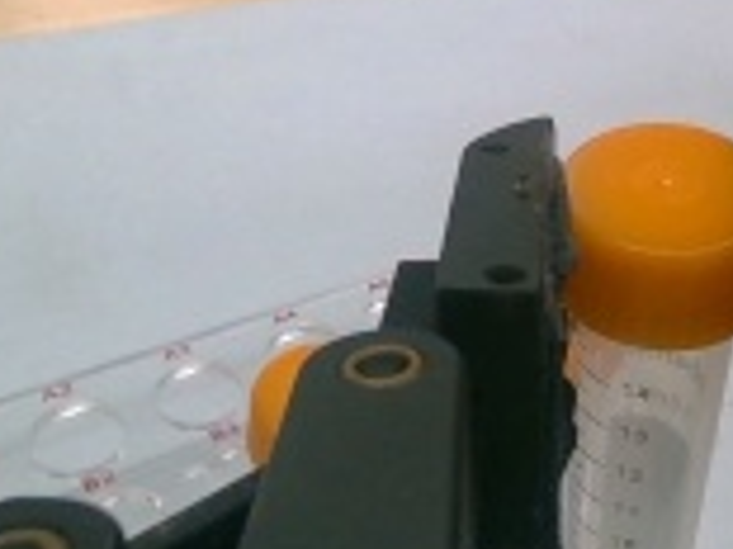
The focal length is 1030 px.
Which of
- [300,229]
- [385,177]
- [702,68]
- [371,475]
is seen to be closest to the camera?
[371,475]

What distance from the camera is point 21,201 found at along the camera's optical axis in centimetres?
37.0

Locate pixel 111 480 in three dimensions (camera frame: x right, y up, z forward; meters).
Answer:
(-0.046, -0.038, 0.205)

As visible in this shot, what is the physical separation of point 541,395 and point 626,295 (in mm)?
19

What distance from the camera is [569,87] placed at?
448mm

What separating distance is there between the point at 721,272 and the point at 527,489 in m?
0.028

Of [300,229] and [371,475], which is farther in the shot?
[300,229]

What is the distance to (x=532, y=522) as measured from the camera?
3.25 inches

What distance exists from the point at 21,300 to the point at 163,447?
0.143 metres

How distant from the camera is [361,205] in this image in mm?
379

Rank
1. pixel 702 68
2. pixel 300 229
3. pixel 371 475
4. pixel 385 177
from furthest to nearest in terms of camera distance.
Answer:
pixel 702 68 > pixel 385 177 > pixel 300 229 > pixel 371 475

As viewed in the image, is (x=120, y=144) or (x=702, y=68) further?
(x=702, y=68)

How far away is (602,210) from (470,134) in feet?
1.070

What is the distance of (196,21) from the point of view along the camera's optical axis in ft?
1.524

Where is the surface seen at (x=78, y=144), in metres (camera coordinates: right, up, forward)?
(-0.102, 0.048, 0.394)

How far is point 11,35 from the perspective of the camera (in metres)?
0.480

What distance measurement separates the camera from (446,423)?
6.6cm

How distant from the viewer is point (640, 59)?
47.2 centimetres

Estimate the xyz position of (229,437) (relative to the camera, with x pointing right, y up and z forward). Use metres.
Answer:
(-0.026, -0.032, 0.215)

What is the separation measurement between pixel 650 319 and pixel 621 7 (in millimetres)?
451

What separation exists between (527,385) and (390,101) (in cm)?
36.1

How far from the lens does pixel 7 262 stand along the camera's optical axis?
347 mm
